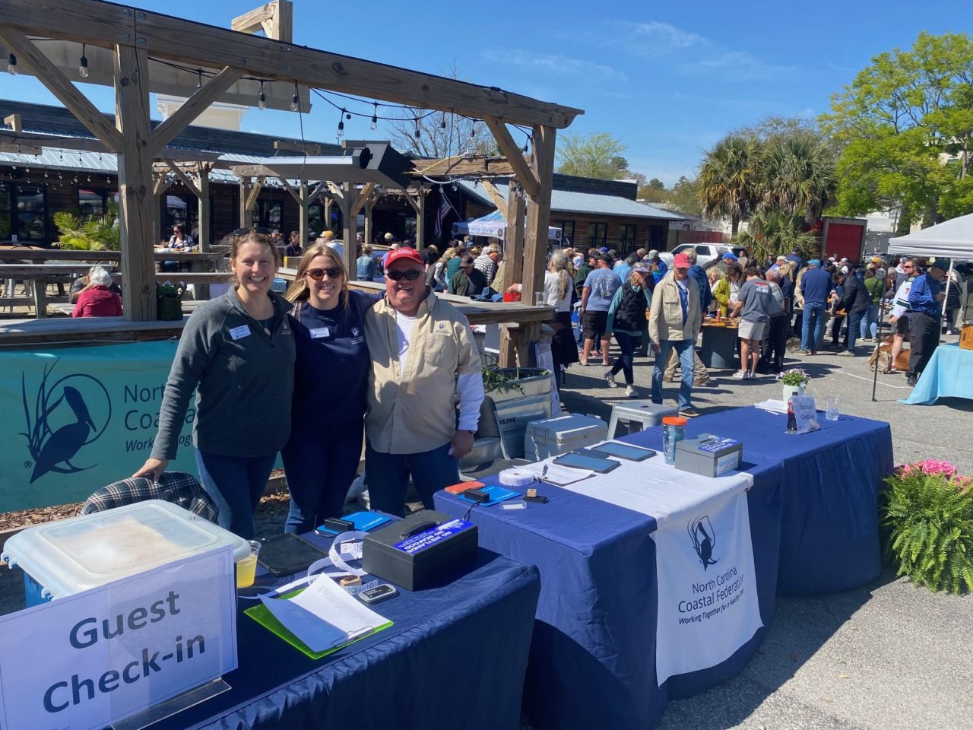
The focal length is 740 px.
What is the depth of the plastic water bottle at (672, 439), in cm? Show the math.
Edges: (673, 415), (673, 464)
True size ≈ 22.6 cm
Apparent size = 464 − 415 = 49 px
Distance = focal length × true size / apparent size = 740 × 22.6 / 49 = 341.3 cm
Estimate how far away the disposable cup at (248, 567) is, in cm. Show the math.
Edges: (251, 540), (242, 588)
True size ≈ 13.7 cm
Apparent size = √((251 − 242)² + (588 − 540)²) = 49 px
Distance = focal length × true size / apparent size = 740 × 13.7 / 49 = 206.9 cm
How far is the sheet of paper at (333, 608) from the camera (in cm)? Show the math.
Edges: (315, 579), (383, 629)
True size ≈ 23.0 cm
Apparent size = √((383 − 315)² + (629 − 579)²) = 84 px
Distance = focal length × true size / apparent size = 740 × 23.0 / 84 = 202.6 cm
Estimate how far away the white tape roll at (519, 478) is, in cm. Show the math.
Edges: (498, 477), (535, 477)
True size ≈ 15.4 cm
Apparent size = 535 − 498 = 37 px
Distance = focal length × true size / apparent size = 740 × 15.4 / 37 = 308.0 cm
